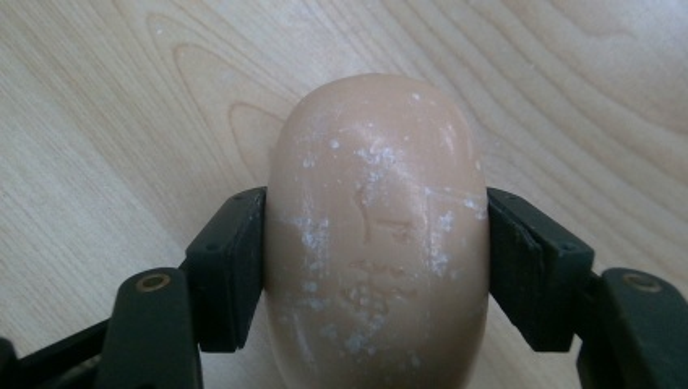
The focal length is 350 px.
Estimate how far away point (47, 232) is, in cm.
12.3
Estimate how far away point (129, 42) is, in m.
0.126
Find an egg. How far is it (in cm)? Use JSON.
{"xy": [378, 263], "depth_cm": 6.8}
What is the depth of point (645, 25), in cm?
13.1
